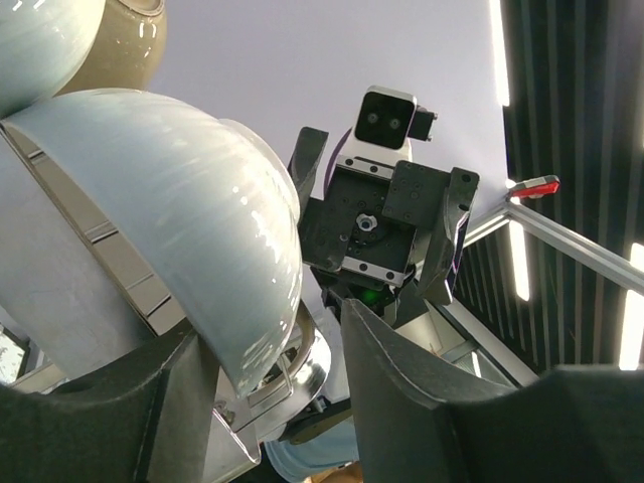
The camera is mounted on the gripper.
In three-dimensional space, how far apart are pixel (154, 219) and pixel (518, 155), in millimetres? Answer: 2987mm
From this vantage point, how far off is pixel (554, 346), in millimetres? Answer: 3623mm
How far away from the viewer does pixel (396, 103) sit, in millimetres? Answer: 341mm
What is the depth value of pixel (154, 219), in millimetres? Answer: 106mm
